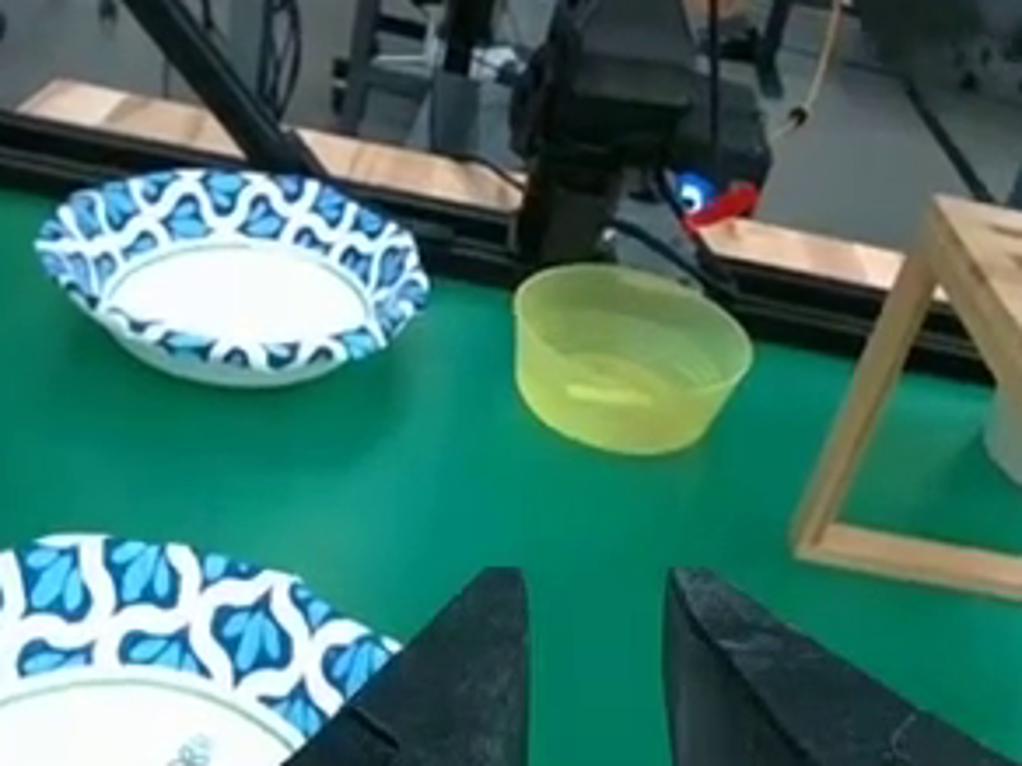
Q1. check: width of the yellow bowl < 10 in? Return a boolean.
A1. true

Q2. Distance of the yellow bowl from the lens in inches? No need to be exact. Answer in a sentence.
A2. Its depth is about 24 in.

